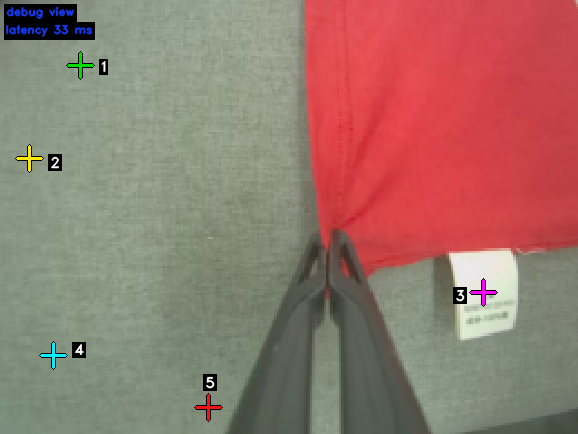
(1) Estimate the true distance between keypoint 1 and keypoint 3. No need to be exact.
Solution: 173 mm
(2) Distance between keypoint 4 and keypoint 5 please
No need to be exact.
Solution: 54 mm
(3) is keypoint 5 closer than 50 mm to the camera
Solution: no
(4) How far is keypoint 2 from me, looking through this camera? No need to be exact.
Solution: 108 mm
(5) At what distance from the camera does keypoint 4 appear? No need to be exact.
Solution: 103 mm
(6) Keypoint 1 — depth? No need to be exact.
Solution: 113 mm
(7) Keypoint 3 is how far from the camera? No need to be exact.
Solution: 102 mm
